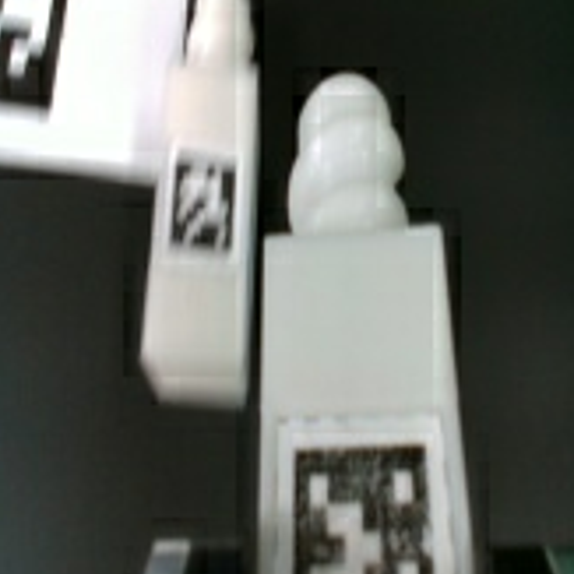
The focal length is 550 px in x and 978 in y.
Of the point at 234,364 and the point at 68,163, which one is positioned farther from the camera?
the point at 68,163

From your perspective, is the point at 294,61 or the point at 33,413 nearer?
the point at 33,413

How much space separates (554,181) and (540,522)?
0.078 meters

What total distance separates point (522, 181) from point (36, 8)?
19.5 cm

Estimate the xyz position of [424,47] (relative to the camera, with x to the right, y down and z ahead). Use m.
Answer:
(0.057, -0.056, 0.228)

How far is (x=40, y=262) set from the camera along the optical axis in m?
0.203

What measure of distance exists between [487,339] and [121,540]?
0.135 meters

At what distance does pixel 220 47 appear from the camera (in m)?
0.197

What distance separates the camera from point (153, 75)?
0.220m

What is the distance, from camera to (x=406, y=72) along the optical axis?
22.5 cm

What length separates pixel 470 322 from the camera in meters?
0.205

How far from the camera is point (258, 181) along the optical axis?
0.701 feet

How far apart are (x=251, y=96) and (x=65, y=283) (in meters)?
0.076

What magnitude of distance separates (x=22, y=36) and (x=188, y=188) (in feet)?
0.292

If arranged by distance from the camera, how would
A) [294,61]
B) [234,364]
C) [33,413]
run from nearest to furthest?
1. [234,364]
2. [33,413]
3. [294,61]

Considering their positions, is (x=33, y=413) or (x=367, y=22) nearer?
(x=33, y=413)

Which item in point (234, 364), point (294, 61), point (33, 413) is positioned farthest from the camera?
point (294, 61)

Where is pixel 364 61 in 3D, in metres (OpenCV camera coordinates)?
(0.032, -0.052, 0.226)

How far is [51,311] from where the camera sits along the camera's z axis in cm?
19.9

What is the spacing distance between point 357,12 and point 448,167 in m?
0.053

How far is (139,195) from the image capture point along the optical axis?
0.209 meters

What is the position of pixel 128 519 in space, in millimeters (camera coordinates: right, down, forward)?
(-51, 43, 186)

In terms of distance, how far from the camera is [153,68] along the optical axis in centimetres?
22.0
